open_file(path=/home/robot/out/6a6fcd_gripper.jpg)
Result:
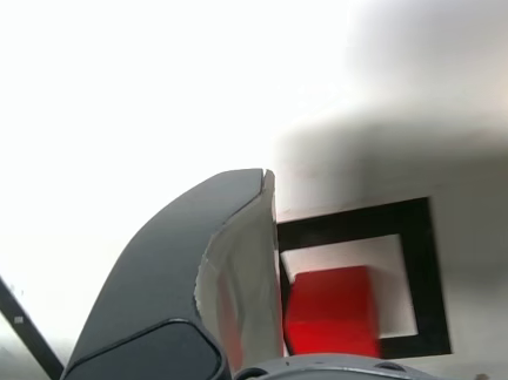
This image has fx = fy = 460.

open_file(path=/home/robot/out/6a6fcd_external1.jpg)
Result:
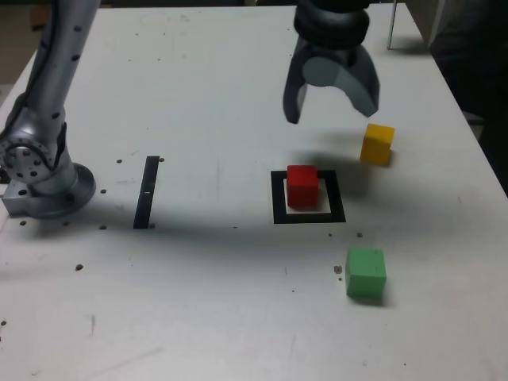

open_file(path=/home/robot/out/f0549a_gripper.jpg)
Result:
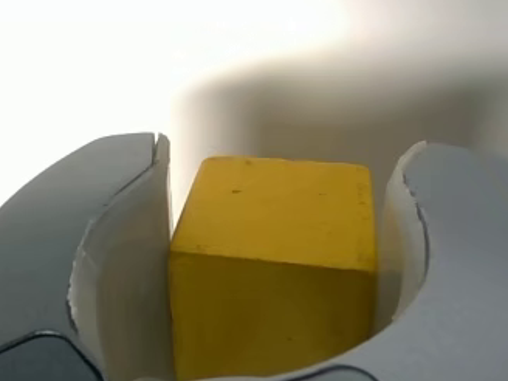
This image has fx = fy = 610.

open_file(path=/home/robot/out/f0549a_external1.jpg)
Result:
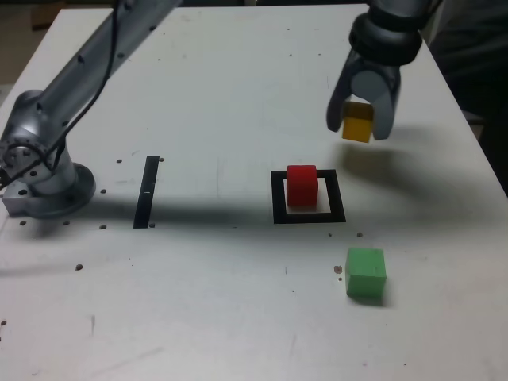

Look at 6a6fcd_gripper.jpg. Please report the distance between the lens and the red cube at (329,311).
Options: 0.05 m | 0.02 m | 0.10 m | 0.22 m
0.22 m

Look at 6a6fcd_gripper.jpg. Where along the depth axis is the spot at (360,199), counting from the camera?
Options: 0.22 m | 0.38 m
0.22 m

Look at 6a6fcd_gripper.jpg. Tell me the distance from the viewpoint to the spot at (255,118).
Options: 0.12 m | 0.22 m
0.22 m

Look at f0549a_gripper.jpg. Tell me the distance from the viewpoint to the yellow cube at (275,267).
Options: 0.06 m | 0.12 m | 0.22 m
0.12 m

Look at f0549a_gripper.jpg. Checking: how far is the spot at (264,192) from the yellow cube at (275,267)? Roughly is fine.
0.02 m

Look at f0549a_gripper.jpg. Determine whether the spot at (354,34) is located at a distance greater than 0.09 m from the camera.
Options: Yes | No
Yes

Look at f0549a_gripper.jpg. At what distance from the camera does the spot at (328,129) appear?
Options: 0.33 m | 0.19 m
0.19 m

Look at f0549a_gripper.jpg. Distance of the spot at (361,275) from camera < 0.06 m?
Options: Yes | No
No

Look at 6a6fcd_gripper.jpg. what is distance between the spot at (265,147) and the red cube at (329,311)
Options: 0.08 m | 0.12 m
0.08 m

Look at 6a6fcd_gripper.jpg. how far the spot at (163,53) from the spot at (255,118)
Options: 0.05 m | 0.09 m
0.05 m

